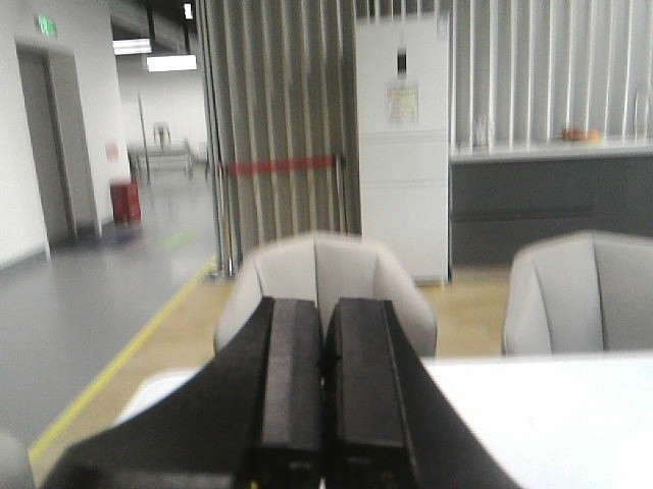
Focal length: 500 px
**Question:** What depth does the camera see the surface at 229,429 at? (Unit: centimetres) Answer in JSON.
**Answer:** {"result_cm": 6.9}

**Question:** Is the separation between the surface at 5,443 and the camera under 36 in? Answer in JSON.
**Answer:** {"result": true}

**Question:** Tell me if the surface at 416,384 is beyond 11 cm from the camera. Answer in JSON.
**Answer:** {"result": false}

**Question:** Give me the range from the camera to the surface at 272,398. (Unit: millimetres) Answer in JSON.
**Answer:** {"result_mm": 81}

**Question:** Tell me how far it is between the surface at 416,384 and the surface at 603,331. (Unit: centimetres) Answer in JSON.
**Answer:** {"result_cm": 119.3}

